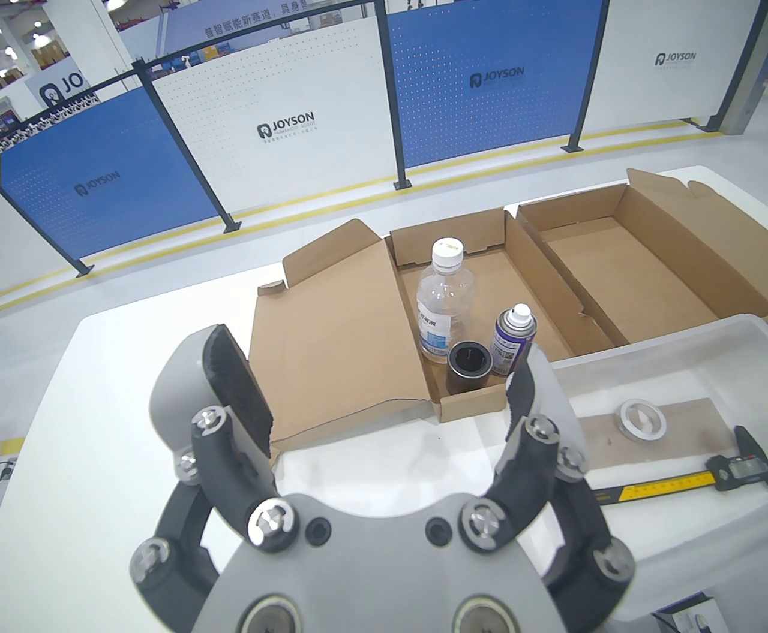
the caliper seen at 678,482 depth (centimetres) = 27
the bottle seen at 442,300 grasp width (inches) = 2
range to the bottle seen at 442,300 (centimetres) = 31
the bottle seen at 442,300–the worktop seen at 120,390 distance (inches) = 22
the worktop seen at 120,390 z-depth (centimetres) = 48
